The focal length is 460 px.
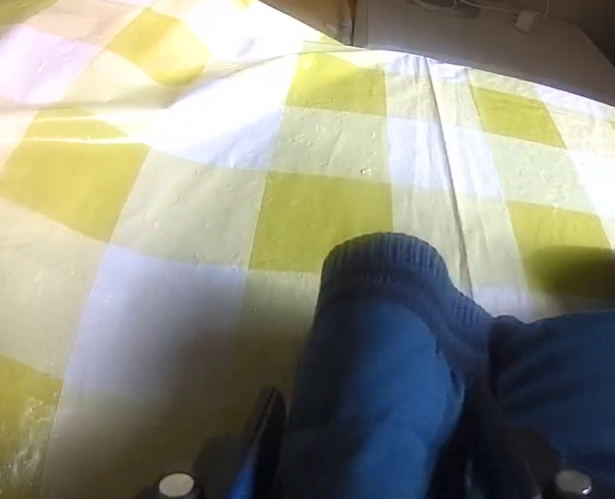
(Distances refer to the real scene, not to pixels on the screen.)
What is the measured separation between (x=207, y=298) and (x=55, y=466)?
81 mm

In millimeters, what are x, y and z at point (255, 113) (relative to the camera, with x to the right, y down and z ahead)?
(-28, -71, 237)

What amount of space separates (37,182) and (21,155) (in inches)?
0.68

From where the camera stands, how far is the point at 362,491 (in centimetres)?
8.3

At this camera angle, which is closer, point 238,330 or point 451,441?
point 451,441

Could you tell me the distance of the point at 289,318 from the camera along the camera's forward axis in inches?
6.45

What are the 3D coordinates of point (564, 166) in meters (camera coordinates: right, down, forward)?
(0.144, -0.050, 0.233)

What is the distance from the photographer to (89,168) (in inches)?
7.34

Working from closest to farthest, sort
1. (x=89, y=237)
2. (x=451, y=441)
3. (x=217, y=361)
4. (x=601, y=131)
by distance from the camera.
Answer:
(x=451, y=441) < (x=217, y=361) < (x=89, y=237) < (x=601, y=131)

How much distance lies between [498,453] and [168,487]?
2.58 inches

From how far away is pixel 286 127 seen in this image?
23.3 cm

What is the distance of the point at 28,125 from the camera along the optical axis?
0.18 m

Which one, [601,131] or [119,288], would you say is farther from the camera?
[601,131]

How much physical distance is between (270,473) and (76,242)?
124 mm

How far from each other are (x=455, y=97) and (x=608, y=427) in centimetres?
21.7

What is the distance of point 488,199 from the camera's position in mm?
208

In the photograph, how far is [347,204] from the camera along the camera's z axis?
0.659 ft

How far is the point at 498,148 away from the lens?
237mm

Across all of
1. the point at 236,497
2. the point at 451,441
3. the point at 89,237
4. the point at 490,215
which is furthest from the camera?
the point at 490,215

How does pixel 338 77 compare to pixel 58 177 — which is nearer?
pixel 58 177

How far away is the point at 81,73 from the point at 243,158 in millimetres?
103

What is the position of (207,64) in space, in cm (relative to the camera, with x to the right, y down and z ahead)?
(-6.2, -10.9, 25.6)

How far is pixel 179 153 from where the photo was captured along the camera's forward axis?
209 mm
